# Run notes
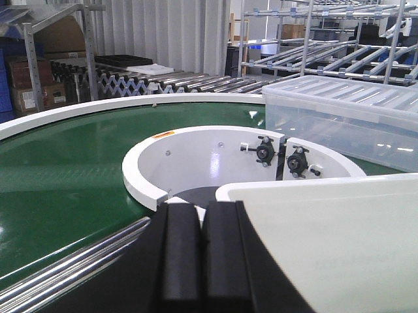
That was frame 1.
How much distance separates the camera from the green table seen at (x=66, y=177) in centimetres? 87.2 cm.
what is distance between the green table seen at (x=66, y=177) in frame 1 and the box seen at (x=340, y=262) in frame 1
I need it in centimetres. 70.5 cm.
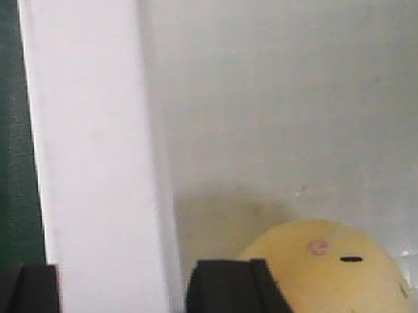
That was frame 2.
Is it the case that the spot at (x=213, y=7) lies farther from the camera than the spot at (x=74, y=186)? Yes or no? Yes.
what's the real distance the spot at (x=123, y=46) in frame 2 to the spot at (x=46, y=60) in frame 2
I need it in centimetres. 1.0 cm.
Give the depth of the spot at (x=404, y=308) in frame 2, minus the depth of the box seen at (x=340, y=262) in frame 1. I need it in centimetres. -16.2 cm.
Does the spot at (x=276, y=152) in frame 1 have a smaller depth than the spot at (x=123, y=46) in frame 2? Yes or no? No.
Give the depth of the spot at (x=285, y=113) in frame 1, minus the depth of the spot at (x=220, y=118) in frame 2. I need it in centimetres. 82.2 cm.
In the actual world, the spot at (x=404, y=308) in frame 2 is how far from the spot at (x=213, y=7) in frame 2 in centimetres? 16.4 cm.
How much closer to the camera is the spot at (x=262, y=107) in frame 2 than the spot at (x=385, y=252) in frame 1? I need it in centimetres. 10.6 cm.
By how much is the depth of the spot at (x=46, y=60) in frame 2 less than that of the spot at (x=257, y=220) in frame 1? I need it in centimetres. 30.7 cm.
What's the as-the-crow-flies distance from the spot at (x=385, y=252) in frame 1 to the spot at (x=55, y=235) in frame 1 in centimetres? 57.2 cm.
